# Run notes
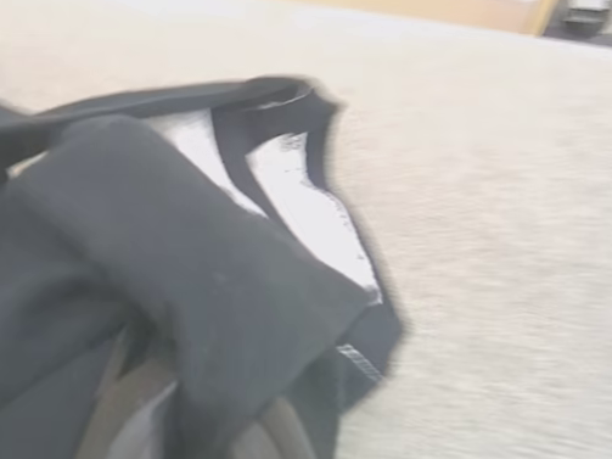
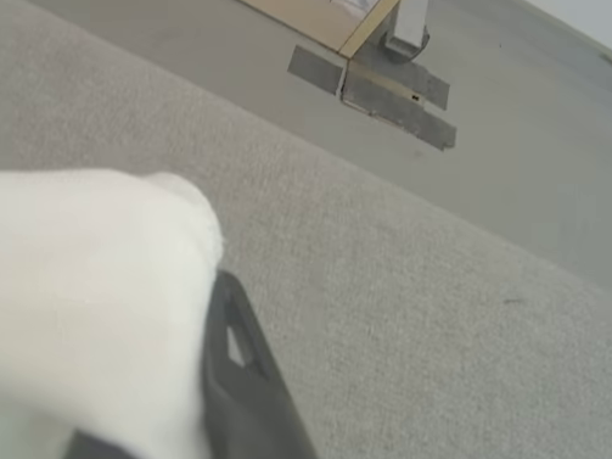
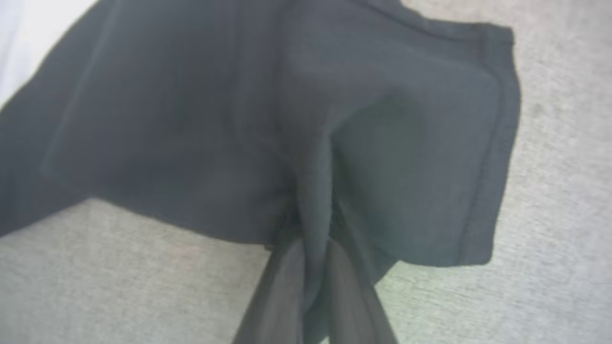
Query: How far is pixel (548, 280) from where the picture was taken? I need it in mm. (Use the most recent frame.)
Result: 114
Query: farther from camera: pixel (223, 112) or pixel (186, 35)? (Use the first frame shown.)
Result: pixel (186, 35)
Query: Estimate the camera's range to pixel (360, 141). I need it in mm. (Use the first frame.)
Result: 290
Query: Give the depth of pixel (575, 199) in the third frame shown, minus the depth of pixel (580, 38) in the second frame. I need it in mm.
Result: -910
